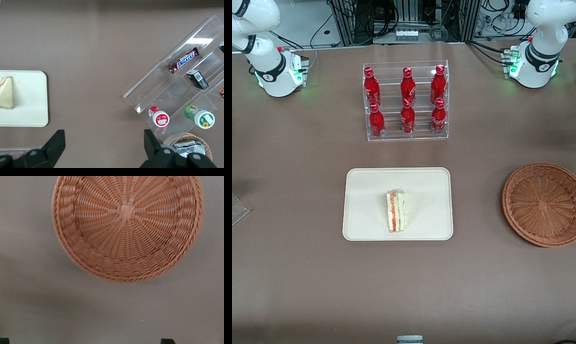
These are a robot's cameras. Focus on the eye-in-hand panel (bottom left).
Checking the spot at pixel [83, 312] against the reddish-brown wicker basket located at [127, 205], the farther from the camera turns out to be the spot at pixel [83, 312].
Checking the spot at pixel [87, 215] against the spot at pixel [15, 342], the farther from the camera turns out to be the spot at pixel [15, 342].
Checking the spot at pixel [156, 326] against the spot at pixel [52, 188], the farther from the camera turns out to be the spot at pixel [156, 326].
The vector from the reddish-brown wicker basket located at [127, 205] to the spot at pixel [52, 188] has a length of 16.6 centimeters.
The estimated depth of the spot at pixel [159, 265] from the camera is 53.6 centimeters.
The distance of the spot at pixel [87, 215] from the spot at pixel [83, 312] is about 24.2 centimeters.
